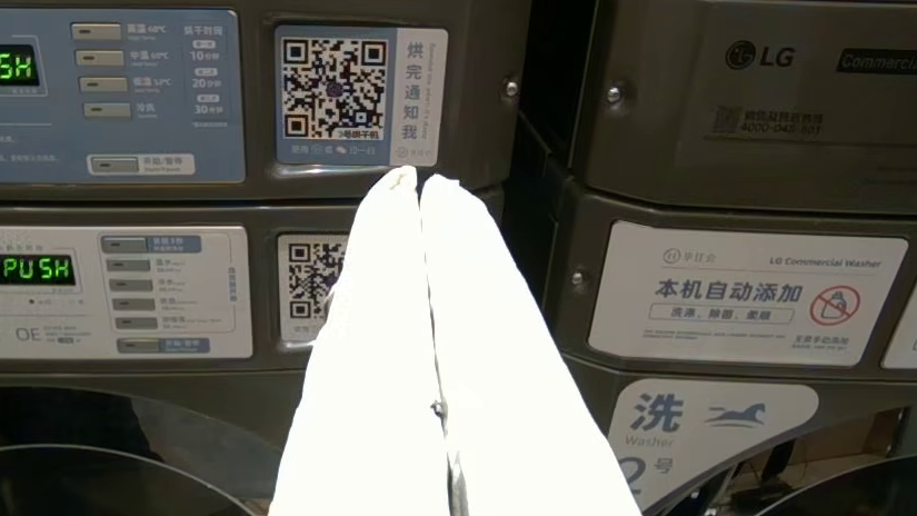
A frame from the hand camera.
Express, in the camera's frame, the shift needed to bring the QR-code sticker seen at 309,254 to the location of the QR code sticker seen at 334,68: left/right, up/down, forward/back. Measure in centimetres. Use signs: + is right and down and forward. [1.8, -10.9, -5.8]
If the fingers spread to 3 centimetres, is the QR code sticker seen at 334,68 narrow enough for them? No
